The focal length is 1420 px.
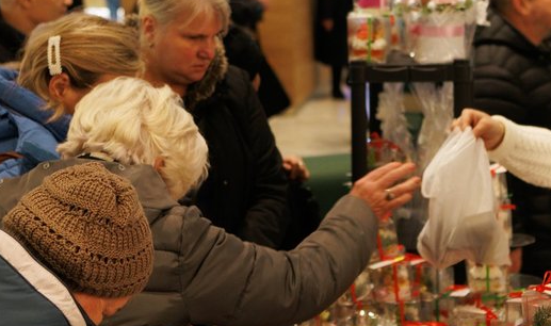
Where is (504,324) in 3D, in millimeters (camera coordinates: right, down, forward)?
(524, 369, 3214)

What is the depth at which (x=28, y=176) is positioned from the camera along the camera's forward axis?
2717 mm

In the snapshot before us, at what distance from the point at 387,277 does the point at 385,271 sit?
2cm

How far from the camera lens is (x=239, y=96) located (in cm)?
406

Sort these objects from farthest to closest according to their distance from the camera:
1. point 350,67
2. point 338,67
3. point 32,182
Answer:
1. point 338,67
2. point 350,67
3. point 32,182

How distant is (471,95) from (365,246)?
0.91 metres

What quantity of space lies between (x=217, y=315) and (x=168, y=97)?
1.47ft

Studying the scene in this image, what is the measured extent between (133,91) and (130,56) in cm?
39

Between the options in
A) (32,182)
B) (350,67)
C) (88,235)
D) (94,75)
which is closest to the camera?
(88,235)

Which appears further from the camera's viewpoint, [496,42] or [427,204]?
[496,42]

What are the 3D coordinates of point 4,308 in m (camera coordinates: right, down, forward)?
(-0.37, 0.20, 1.96)

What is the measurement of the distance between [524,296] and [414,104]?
1545 mm

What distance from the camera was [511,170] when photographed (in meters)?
3.54

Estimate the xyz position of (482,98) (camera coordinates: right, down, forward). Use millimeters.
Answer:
(697, -218, 4763)

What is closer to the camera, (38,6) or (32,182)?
(32,182)

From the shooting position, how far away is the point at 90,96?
286 centimetres

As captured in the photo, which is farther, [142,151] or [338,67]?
[338,67]

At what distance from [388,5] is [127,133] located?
1.46m

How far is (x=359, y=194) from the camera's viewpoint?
3.19m

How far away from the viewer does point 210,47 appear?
151 inches

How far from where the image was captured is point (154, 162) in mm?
2803

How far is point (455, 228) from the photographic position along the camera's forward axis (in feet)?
11.5

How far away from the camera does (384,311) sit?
3783 mm
